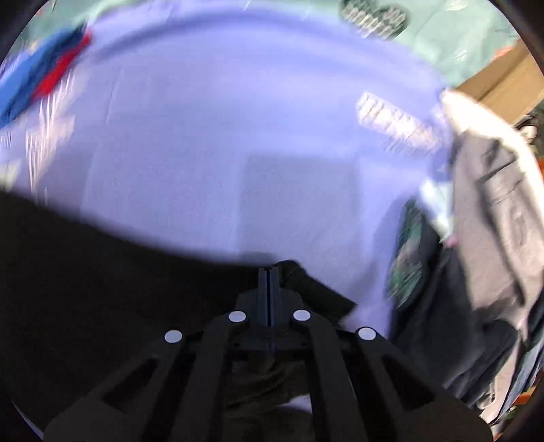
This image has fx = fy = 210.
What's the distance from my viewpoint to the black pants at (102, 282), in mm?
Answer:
around 98 mm
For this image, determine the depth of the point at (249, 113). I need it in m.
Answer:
around 0.136 m
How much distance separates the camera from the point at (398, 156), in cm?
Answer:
around 16.9 cm
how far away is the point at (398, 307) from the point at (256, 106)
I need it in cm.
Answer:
around 19.1 cm
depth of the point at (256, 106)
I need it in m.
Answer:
around 0.138 m
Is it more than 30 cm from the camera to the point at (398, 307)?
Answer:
no
